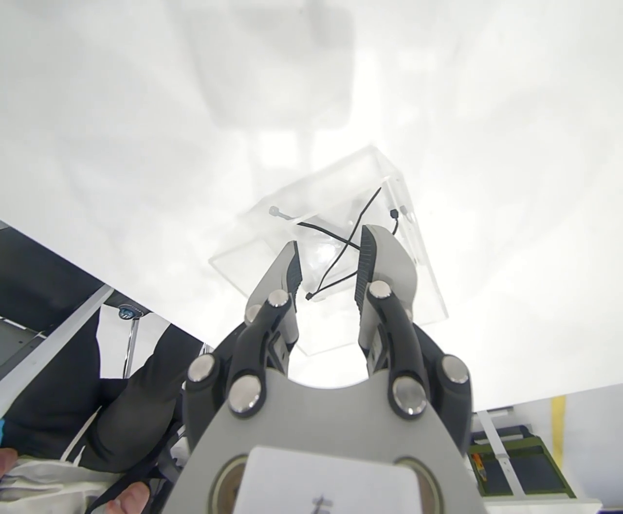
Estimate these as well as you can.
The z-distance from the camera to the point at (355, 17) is 0.08 metres.
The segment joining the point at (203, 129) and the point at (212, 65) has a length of 0.03 metres.
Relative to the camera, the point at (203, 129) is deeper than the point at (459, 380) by 0.04 metres.
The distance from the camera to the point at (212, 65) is 0.09 metres.
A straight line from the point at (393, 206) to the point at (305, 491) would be 0.12 metres long.
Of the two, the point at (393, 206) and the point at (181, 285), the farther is the point at (181, 285).
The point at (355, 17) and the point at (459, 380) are 0.13 metres apart.
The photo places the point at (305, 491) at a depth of 0.04 metres.
